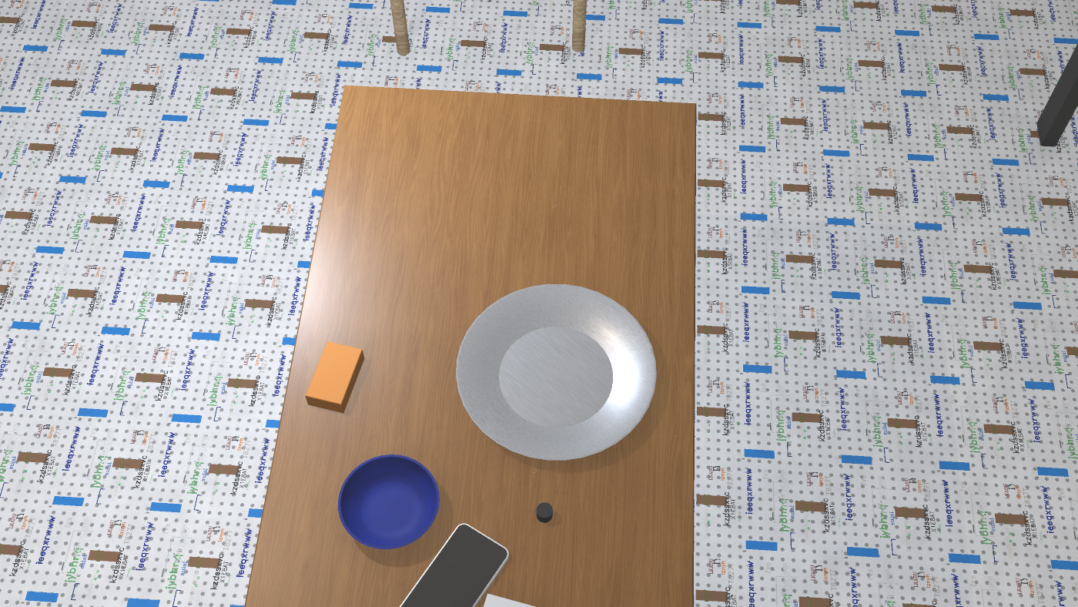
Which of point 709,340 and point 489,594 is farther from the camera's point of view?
point 709,340

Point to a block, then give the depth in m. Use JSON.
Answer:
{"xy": [335, 377], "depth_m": 1.603}

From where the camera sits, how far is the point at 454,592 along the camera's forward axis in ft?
4.842

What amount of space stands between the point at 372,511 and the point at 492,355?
0.252 metres

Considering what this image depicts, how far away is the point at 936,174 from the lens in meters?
2.612

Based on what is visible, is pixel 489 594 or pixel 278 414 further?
pixel 278 414

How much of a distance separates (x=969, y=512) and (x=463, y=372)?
3.545ft

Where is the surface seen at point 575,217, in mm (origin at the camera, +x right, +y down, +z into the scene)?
(50, -118, 1760)

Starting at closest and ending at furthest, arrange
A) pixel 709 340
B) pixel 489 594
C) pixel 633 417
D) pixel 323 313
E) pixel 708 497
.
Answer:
pixel 489 594 → pixel 633 417 → pixel 323 313 → pixel 708 497 → pixel 709 340

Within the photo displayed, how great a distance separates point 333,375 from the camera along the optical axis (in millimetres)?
1604

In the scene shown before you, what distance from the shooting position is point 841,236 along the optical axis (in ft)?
8.308

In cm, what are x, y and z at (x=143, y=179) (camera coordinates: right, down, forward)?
(-80.3, -25.1, 260.7)

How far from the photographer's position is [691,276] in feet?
5.610

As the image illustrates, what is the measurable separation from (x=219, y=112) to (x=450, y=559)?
1.502 meters

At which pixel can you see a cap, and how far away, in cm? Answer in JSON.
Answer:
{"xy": [544, 512], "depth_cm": 151.9}

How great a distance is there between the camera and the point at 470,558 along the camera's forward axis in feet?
4.913

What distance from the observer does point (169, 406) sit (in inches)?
92.08

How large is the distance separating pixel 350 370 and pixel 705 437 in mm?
893

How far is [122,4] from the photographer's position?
2.861 metres
